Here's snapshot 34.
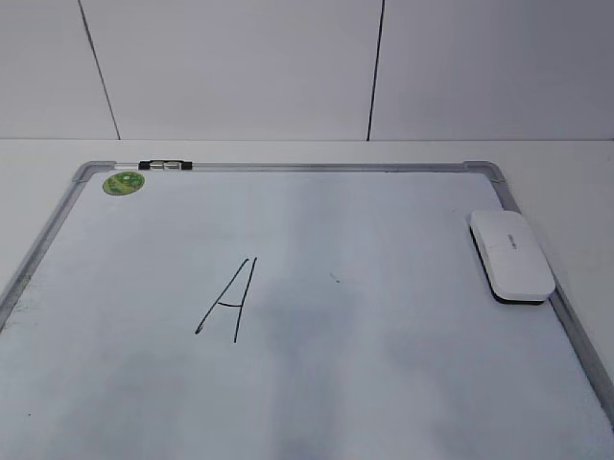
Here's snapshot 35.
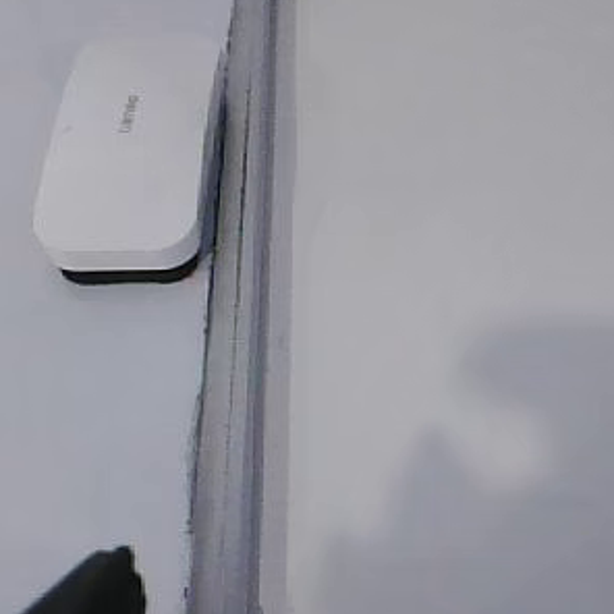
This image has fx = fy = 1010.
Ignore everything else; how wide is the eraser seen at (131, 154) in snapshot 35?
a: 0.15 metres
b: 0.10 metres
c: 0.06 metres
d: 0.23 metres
c: 0.06 metres
